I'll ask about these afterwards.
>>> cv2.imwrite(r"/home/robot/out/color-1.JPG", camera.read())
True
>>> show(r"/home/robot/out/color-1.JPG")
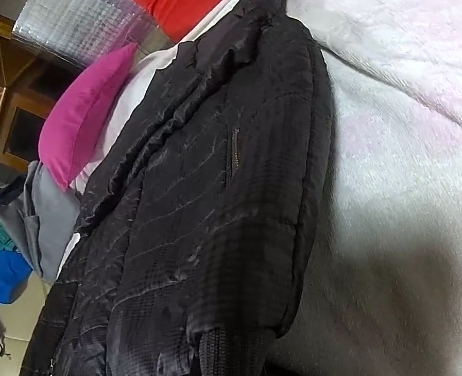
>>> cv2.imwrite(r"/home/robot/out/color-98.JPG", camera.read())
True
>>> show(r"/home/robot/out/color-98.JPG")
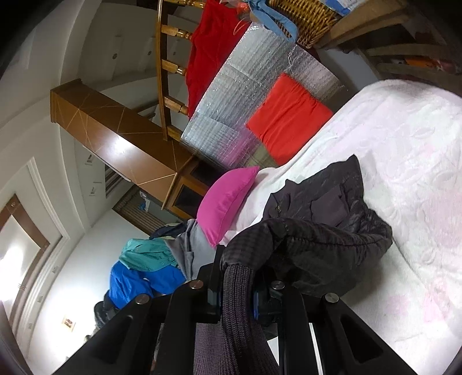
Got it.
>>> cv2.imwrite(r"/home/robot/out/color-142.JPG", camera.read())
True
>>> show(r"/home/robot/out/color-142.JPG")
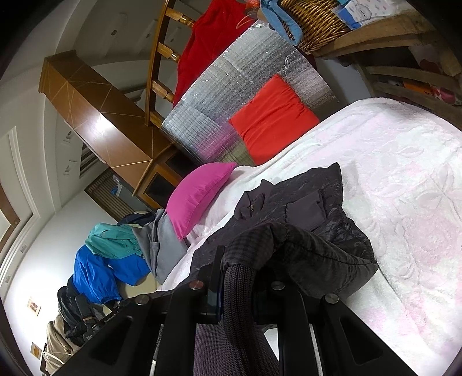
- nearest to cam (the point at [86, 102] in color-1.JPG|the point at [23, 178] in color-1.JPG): The point at [86, 102] in color-1.JPG
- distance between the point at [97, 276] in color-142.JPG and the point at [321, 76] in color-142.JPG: 1604 millimetres
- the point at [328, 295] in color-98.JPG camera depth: 70 millimetres
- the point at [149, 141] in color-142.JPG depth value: 1131 millimetres
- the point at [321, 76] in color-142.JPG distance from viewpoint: 691 millimetres
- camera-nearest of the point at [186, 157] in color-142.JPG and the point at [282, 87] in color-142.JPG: The point at [282, 87] in color-142.JPG
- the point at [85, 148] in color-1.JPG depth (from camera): 713 millimetres
